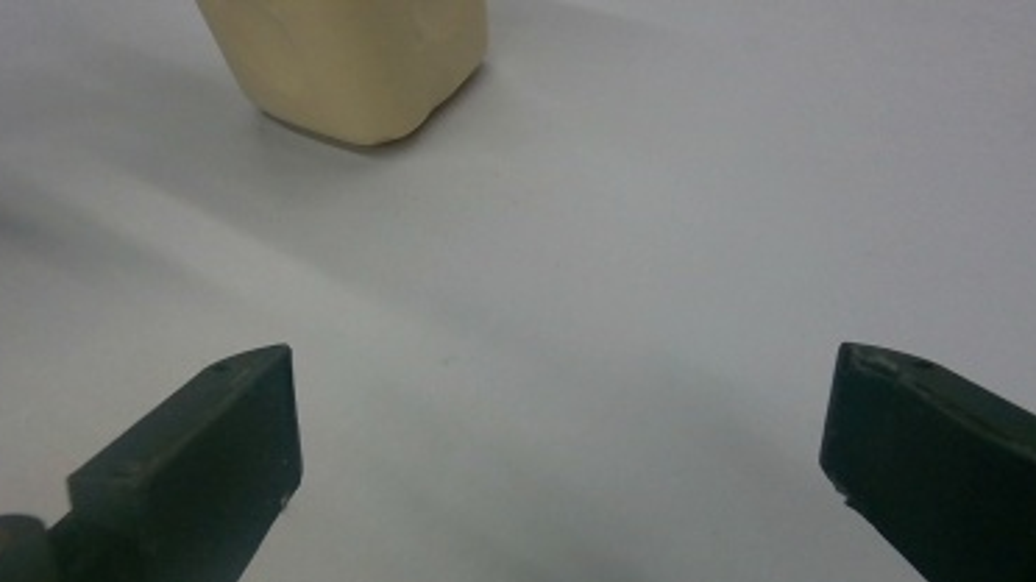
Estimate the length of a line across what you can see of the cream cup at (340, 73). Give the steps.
Real span ≈ 8.7 cm
Endpoints: (235, 73), (472, 73)
Span in pixels = 472 - 235 = 237 px
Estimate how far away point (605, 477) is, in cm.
14.9
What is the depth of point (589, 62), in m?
0.249
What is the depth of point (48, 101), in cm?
27.0
